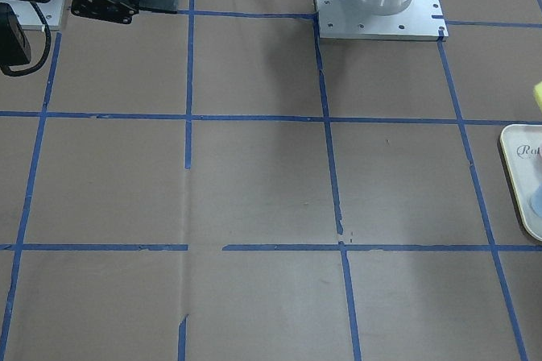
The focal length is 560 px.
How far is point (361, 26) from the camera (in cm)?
107.9
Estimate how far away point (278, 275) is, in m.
0.837
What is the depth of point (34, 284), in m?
0.811
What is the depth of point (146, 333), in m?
0.784
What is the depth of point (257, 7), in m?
1.101
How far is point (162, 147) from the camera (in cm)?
94.1
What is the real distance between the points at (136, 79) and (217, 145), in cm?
19.5
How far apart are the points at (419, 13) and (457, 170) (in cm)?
34.2
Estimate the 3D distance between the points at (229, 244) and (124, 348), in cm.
21.3
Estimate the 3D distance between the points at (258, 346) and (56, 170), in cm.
42.1
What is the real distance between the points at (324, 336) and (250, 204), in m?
0.228
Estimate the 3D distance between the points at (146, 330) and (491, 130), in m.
0.675
